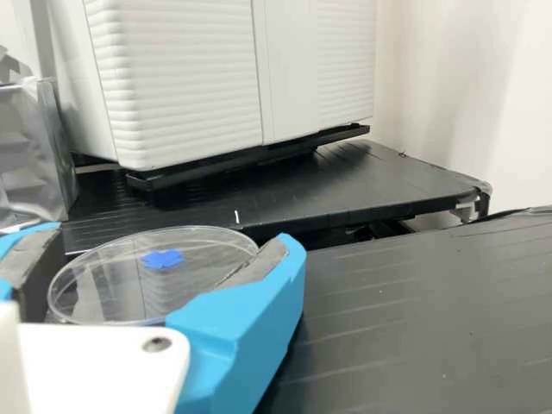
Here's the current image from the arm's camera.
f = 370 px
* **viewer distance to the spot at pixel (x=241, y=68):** 34 cm
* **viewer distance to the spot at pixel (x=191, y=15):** 30 cm
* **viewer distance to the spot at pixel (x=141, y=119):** 29 cm
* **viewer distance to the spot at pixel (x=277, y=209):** 31 cm
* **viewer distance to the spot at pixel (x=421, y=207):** 30 cm
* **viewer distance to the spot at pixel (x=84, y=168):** 47 cm
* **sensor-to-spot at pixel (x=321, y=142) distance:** 45 cm
